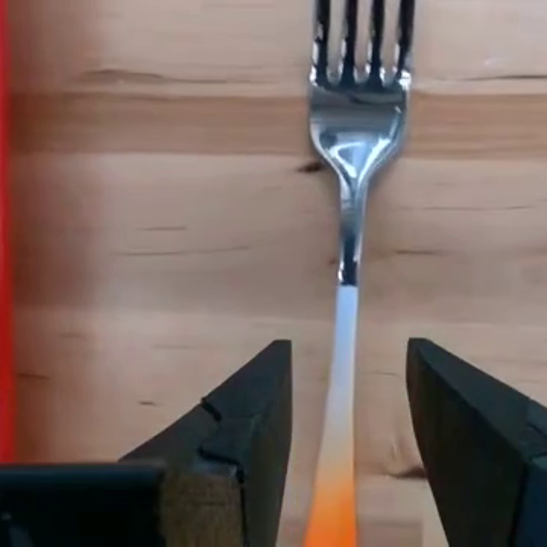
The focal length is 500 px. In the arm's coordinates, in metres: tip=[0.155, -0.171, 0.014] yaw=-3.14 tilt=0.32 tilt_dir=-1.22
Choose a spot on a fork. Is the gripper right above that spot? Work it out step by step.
Fork: pixel (357, 96)
Going straight down, the gripper lands at: (358, 336)
Error right in the picture ≈ -0.001 m
Error up in the picture ≈ 0.064 m
Picture right, in the arm's axes = (cos(yaw), sin(yaw)) = (cos(-3.14), sin(-3.14)) = (-1.000, -0.002)
Picture up, in the arm's axes = (-sin(yaw), cos(yaw)) = (0.002, -1.000)
Move = error right × picture right + error up × picture up = -0.001 × (-1.000, -0.002) + 0.064 × (0.002, -1.000) = (0.001, -0.064) m
Target = tip + move = (0.155, -0.171) + (0.001, -0.064) = (0.156, -0.235) m
Distance to move = √(0.001² + (-0.064)²) = 0.064 m
Lined up (within 0.02 m)? 0.064 ≥ 0.02, so no
